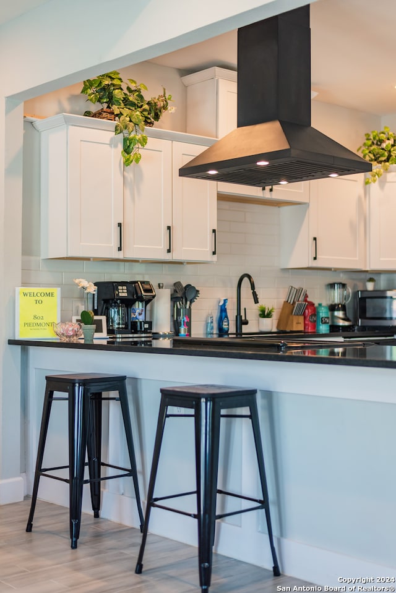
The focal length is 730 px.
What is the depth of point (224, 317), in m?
5.379
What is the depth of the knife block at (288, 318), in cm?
575.4
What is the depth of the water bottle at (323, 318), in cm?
593.8
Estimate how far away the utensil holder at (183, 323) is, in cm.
503.5
